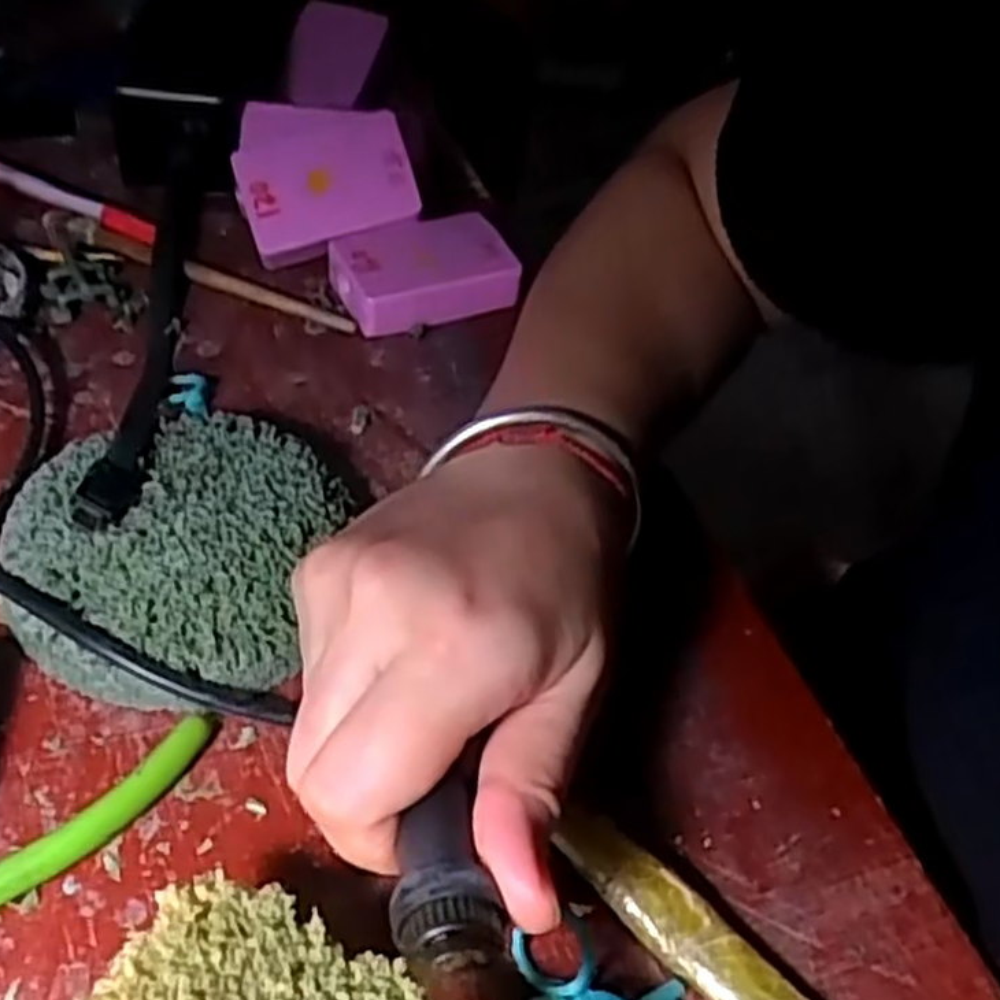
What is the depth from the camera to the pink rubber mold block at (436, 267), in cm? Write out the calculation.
Edge pixels: (334, 292), (513, 252)
Actual span across the line of sight ~ 7.4 cm
Span in pixels = sqrt((513 - 334)**2 + (292 - 252)**2) = 183 px
Focal length ~ 1030 px
Distance = focal length * actual span / span in pixels = 1030 * 7.4 / 183 = 41.7 cm
